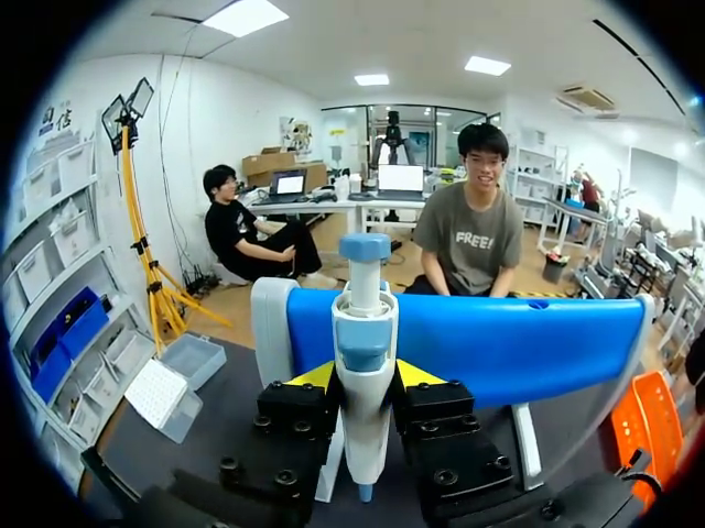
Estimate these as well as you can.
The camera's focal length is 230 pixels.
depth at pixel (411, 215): 2.77 meters
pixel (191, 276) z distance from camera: 1.97 meters
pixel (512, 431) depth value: 0.24 meters
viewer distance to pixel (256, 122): 2.60 meters
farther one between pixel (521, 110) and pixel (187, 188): pixel (521, 110)
